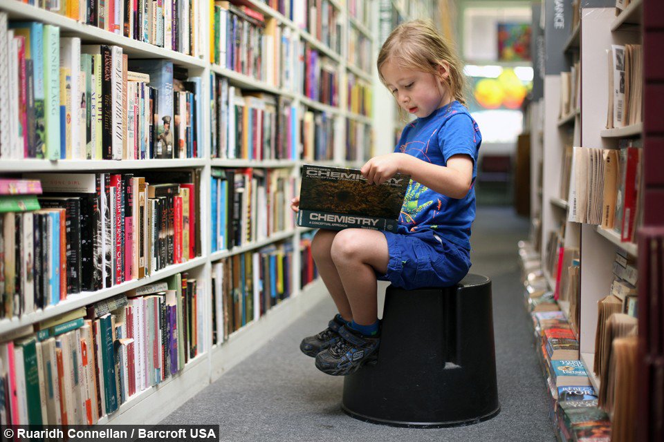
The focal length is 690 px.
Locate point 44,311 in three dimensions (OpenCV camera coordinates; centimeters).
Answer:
(-53, 17, 127)

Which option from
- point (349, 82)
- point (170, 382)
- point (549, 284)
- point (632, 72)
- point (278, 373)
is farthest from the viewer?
point (349, 82)

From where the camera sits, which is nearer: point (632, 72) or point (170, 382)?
point (632, 72)

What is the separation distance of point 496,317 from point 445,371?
4.47 ft

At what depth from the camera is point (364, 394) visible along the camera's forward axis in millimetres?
1681

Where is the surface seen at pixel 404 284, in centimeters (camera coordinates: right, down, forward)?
(17, 15, 159)

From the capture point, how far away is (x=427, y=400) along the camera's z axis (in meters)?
1.62

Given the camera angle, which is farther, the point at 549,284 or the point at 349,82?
the point at 349,82

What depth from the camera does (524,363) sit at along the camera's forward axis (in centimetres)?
222

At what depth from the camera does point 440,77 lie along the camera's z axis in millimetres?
1675

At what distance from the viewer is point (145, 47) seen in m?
1.60

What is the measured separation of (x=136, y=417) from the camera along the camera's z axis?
1.62 meters

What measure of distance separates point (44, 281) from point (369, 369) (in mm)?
771

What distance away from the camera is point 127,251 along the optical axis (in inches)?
61.8

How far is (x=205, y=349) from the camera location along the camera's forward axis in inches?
79.4

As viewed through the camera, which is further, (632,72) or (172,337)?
(172,337)

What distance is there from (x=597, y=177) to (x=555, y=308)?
94cm

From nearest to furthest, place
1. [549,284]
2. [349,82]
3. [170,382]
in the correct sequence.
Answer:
[170,382], [549,284], [349,82]

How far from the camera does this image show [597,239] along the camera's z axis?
1744 mm

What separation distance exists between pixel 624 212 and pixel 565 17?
1.73m

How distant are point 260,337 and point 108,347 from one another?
102 cm

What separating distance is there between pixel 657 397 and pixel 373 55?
156 inches

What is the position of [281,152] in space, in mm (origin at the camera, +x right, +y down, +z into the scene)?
(-200, -268, 2699)
